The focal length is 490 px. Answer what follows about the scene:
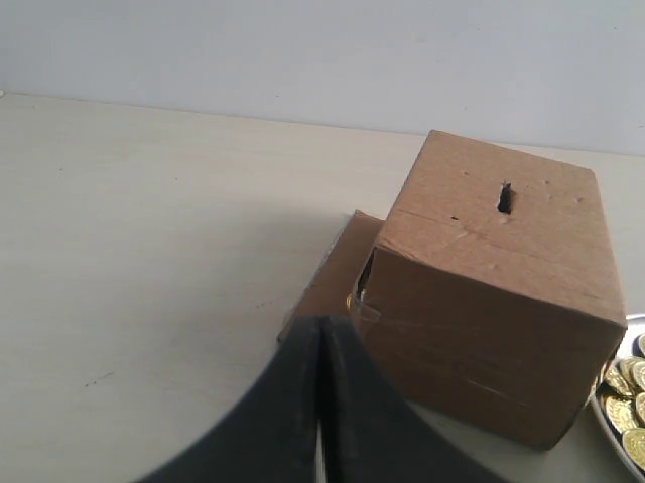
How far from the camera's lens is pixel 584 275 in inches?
11.07

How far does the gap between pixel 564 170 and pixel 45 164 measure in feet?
1.631

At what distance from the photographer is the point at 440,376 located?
30.6cm

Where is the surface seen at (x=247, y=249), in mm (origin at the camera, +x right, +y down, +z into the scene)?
(-65, 27, 441)

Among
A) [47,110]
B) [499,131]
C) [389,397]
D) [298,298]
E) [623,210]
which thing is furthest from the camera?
[499,131]

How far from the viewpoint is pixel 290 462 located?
0.203 ft

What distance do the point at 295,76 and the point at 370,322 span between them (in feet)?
1.406

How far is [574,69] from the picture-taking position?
0.650 metres

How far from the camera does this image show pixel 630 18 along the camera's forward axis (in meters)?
0.610

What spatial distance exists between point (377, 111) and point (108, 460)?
52.8cm

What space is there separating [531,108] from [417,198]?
0.437 metres

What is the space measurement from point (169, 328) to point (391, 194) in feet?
0.946

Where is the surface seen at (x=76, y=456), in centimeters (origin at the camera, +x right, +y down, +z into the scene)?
(-13.5, 13.1, 27.6)

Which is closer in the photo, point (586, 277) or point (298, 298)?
point (586, 277)

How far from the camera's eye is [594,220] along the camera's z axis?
333 millimetres

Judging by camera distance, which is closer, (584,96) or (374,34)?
(374,34)

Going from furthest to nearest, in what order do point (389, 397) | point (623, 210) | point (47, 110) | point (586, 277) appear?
point (47, 110), point (623, 210), point (586, 277), point (389, 397)

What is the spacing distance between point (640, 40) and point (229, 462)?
2.444 ft

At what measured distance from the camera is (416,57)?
2.086 ft

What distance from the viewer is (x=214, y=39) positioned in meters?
0.616

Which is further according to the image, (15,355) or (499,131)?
(499,131)

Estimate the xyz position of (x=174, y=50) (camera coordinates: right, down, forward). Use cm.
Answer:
(-18.2, -21.1, 62.4)

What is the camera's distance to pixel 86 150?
1.825 ft
